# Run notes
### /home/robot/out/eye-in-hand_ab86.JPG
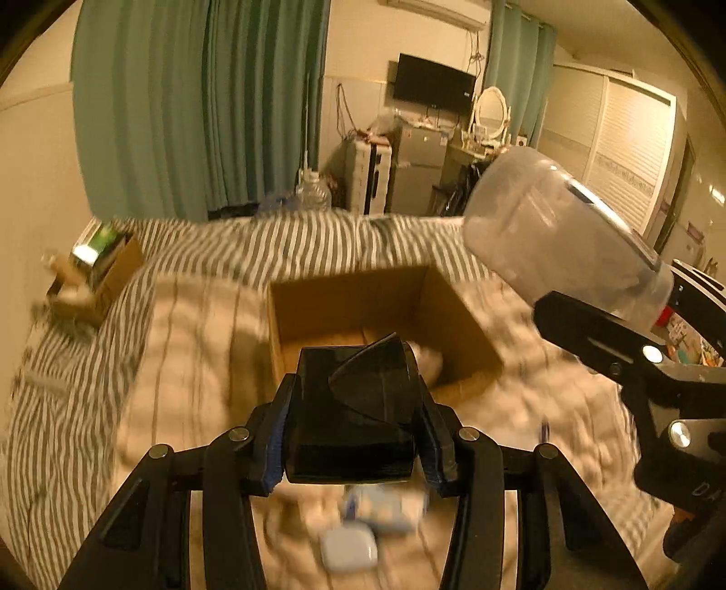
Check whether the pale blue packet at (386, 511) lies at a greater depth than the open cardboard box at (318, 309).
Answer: No.
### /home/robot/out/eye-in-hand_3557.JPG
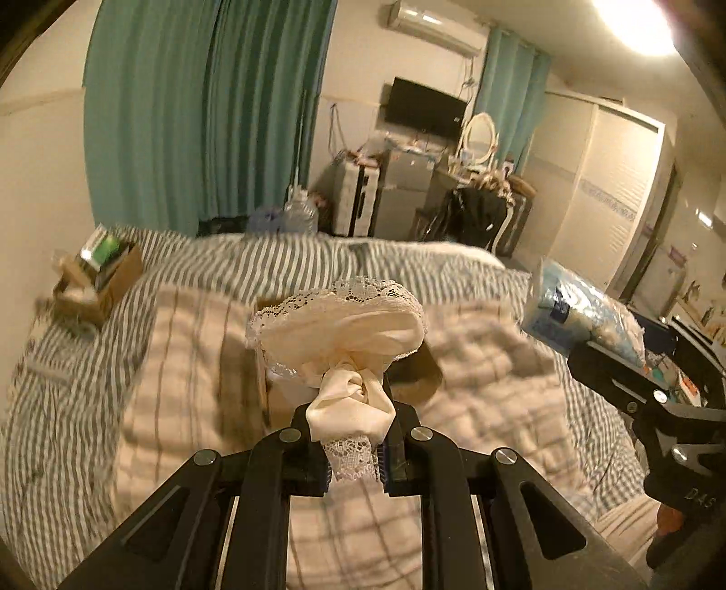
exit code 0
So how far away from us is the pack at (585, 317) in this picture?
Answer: 8.9cm.
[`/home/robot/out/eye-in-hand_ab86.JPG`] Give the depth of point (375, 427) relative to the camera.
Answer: 8.9cm.
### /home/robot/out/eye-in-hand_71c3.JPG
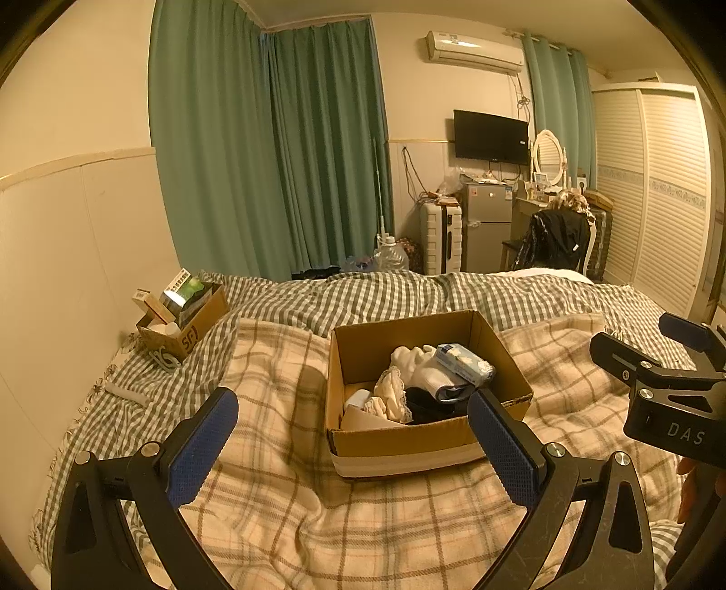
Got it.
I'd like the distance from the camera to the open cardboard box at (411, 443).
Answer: 24.2cm.
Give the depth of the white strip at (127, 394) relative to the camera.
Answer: 43.1cm.
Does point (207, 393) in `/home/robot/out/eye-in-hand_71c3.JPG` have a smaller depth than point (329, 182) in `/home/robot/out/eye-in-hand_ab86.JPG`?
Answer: Yes.
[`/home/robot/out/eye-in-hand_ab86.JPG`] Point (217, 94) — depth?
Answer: 148.8cm.
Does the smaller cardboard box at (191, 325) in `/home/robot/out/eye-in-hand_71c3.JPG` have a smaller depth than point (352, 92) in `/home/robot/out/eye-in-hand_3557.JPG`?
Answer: Yes.
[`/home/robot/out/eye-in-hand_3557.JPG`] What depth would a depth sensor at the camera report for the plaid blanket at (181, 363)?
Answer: 32.4cm.
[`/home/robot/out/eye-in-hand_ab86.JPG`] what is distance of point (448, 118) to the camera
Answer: 193.3cm.
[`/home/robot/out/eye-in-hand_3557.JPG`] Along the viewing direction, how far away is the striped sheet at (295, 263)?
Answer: 58.9cm.
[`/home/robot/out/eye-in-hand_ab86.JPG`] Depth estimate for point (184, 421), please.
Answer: 22.2cm.
